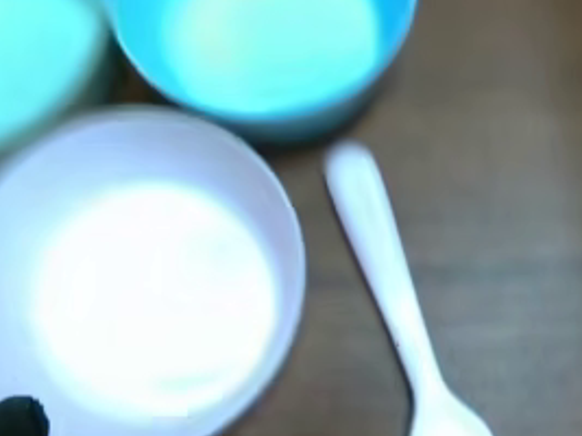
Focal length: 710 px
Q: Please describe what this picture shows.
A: The picture shows a blurry, close view from above of a white bowl, a blue bowl, part of a pale green container and a pale utensil on a brown surface.
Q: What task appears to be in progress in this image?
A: The robot or hand-held gripper appears to be working with tableware on a table, although the exact task is not clear.
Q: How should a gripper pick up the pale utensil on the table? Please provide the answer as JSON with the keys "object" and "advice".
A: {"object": "pale utensil", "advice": "Close the gripper gently across the narrow handle and lift straight up, keeping clear of the nearby bowls."}
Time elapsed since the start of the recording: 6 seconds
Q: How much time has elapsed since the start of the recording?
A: The time elapsed since the start of the recording is 6 seconds.
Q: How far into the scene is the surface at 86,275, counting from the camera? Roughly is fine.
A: Approximately 290 mm
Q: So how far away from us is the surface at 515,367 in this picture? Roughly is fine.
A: Approximately 265 mm
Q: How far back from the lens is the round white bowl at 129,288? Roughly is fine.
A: Approximately 288 mm
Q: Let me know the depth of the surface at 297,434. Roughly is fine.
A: Approximately 269 mm
